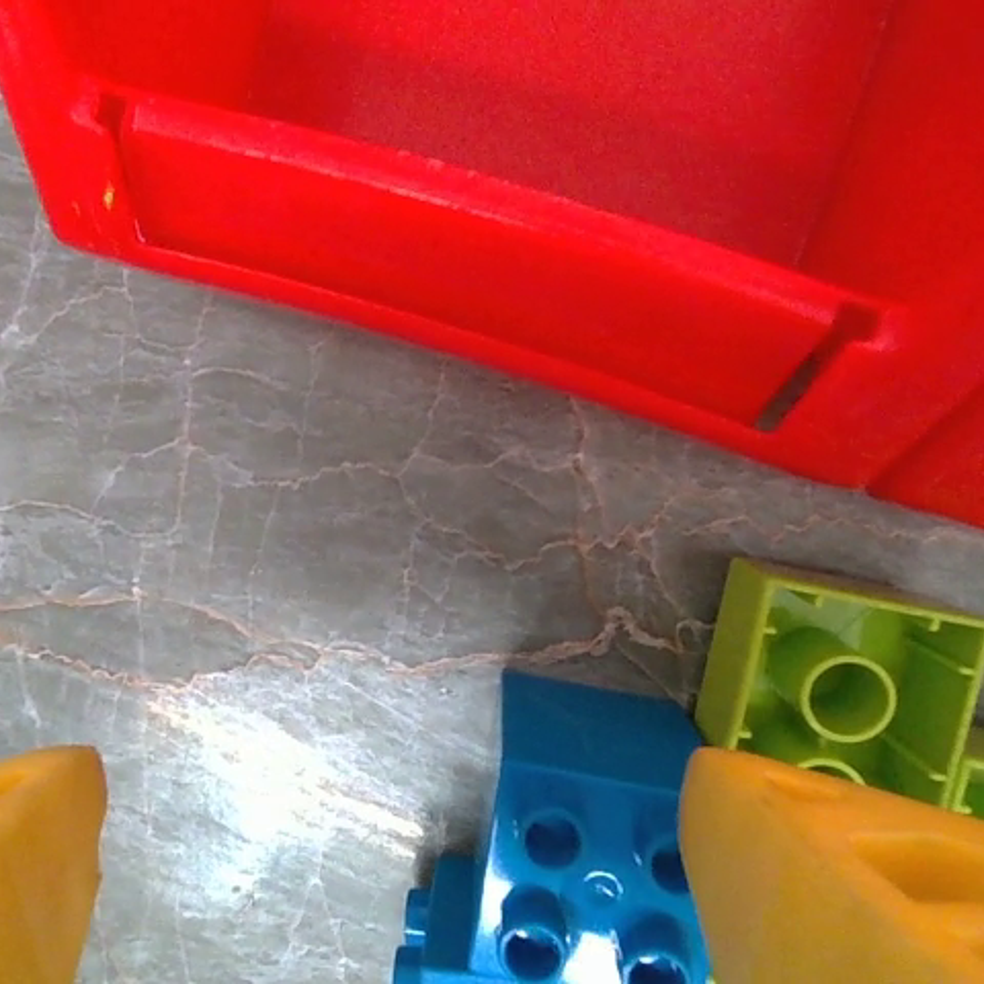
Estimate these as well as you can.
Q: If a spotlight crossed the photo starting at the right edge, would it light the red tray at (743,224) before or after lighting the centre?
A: before
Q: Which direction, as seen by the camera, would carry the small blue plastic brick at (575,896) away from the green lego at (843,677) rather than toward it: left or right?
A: left
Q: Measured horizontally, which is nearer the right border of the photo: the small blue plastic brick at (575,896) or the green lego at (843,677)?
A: the green lego
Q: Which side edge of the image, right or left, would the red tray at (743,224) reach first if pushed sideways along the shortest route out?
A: right
